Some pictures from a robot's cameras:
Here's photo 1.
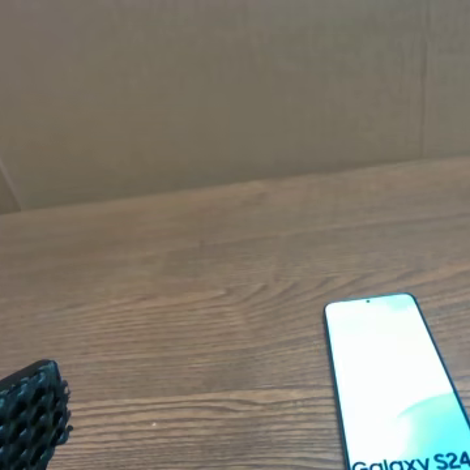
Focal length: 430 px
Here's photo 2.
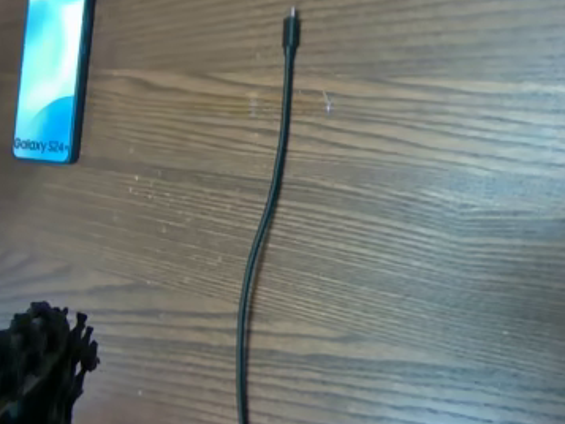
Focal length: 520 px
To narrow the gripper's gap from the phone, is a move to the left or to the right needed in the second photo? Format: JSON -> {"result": "left"}
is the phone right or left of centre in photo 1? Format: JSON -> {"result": "right"}
